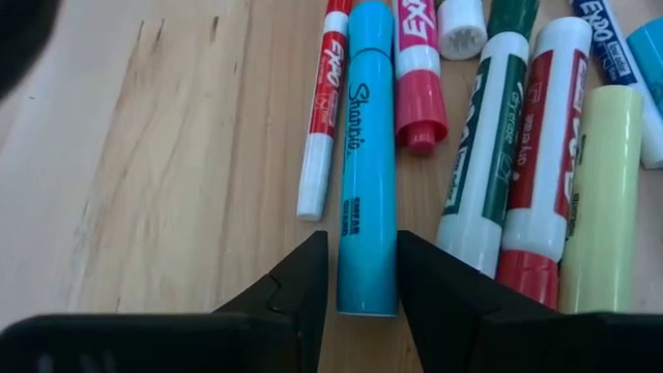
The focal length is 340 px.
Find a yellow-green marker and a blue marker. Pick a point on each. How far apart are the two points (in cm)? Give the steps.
Yellow-green marker: pixel (597, 260), depth ≈ 9.3 cm
Blue marker: pixel (369, 224), depth ≈ 9.9 cm
Offset across the image ≈ 6.5 cm
Depth offset = 9.9 - 9.3 = 0.6 cm
Total distance = √(offset across the image² + depth offset²) = √(6.5² + 0.6²) = 6.5 cm
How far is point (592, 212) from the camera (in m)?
0.098
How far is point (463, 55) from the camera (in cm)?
13.7
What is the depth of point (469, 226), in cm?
9.7
